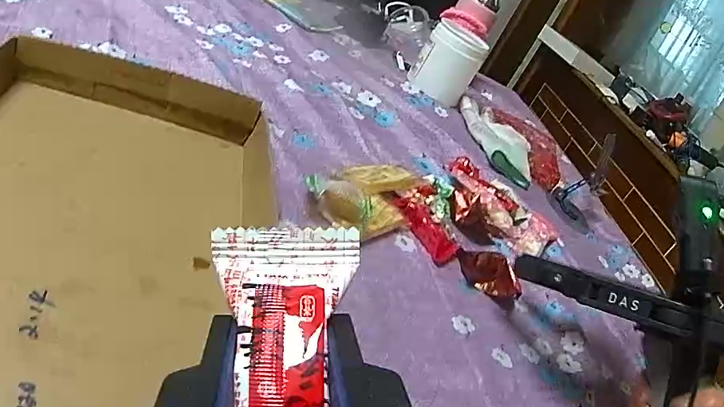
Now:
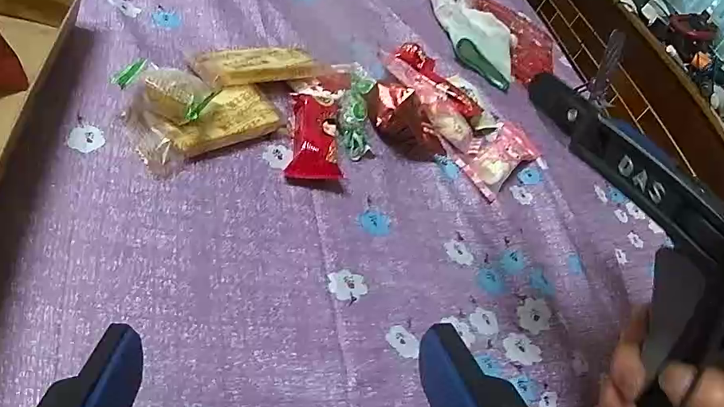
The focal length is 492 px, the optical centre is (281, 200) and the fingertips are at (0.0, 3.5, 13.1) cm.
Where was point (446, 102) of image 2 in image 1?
[496, 201]
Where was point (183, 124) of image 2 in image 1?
[356, 221]
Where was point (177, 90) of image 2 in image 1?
[352, 197]
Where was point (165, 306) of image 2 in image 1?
[368, 342]
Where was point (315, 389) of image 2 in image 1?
[461, 385]
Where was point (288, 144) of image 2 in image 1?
[408, 234]
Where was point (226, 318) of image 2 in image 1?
[404, 347]
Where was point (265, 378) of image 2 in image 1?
[434, 380]
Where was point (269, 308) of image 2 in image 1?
[425, 340]
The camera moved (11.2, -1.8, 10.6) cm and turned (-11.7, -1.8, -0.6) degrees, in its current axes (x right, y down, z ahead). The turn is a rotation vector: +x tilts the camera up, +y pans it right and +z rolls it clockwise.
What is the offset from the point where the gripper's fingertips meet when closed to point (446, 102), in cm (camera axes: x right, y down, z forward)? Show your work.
Same point in image 1: (496, 201)
Lens distortion: too large to triangulate
Depth by eye: about 33.7 cm
Right of the camera: about 12.0 cm
Down from the camera: about -7.1 cm
From the fingertips = (right, down, depth) - fingertips = (12.0, -7.1, 33.7) - (0.0, 3.5, 13.1) = (12.0, -10.6, 20.6) cm
Between the fingers? no
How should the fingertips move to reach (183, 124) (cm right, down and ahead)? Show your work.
Same point in image 1: (356, 221)
Lens distortion: small
Without the rotation = (356, 221) rotated by (11.7, 1.8, 0.6) degrees = (373, 121)
Parallax in x = 373 - 183 = 190 px
Pixels from centre = 373 - 281 = 92 px
Depth = (focal length * move right - pixels from centre * move ahead) / parallax = (492 * 11.2 - 92 * 10.6) / 190 = (5510.4 - 975.2) / 190 = 4535.2 / 190 = 23.9 cm
Right of the camera: about -4.9 cm
Down from the camera: about -3.8 cm
From the fingertips = (right, down, depth) - fingertips = (-4.9, -3.8, 23.9) - (0.0, 3.5, 13.1) = (-4.9, -7.3, 10.8) cm
Between the fingers? no
